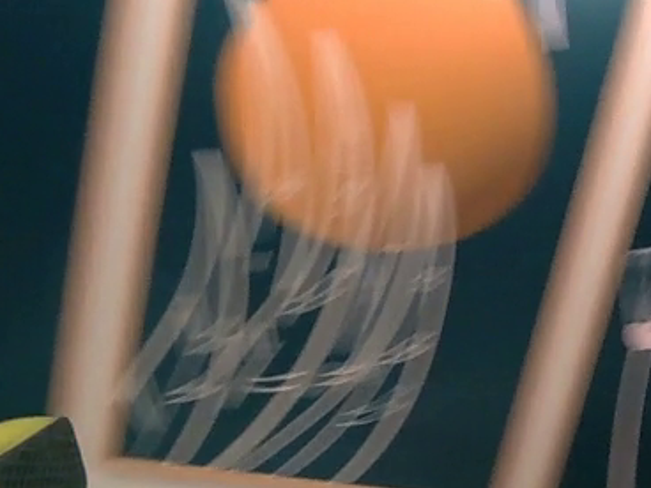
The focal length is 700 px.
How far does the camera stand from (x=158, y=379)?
543 mm

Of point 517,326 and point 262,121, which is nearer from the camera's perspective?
point 262,121

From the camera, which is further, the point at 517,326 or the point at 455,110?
the point at 517,326

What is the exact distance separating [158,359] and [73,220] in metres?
0.118

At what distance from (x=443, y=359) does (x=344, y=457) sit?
4.36 inches

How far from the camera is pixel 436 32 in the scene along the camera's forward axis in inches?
18.80

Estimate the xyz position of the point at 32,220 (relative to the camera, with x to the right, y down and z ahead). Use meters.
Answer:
(-0.200, -0.017, 0.507)

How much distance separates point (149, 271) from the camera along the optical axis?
52.0 cm

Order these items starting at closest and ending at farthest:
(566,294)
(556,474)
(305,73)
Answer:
1. (305,73)
2. (566,294)
3. (556,474)

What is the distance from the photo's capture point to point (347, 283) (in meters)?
0.528

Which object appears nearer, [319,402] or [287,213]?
[287,213]

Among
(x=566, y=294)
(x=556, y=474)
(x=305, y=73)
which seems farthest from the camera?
(x=556, y=474)

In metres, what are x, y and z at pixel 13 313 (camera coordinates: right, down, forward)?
(-0.218, 0.048, 0.525)

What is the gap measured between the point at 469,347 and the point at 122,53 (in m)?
0.330

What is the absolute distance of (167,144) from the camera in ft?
1.625

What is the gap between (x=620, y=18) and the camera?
47.7cm

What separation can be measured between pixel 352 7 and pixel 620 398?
0.380 meters

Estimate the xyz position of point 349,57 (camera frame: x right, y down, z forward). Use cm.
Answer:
(1.7, -13.0, 48.1)

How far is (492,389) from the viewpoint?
1.825 ft

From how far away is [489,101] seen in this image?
19.38 inches

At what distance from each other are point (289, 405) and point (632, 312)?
282 millimetres

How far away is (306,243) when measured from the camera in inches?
20.40

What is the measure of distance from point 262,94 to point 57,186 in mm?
154
